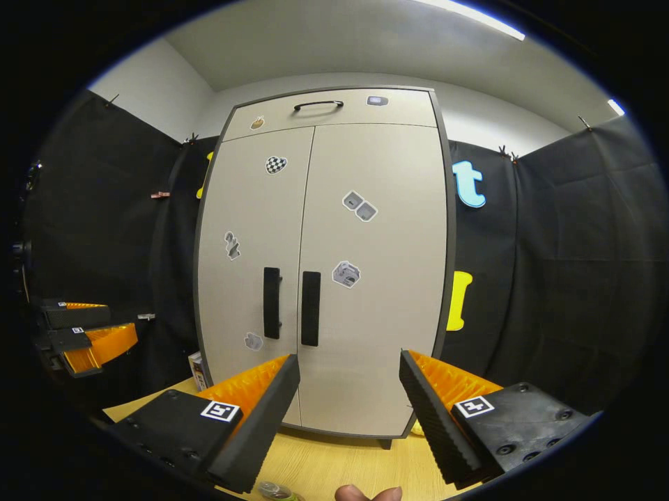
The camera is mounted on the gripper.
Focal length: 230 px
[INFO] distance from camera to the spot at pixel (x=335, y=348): 352 mm
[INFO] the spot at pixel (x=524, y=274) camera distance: 773 mm
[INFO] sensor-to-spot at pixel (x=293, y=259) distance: 380 mm
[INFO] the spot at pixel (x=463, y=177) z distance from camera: 897 mm
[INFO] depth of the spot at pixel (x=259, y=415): 65 mm
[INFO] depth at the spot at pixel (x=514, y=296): 810 mm
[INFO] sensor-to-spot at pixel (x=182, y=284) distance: 914 mm
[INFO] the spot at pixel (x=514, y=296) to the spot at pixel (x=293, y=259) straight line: 1072 mm
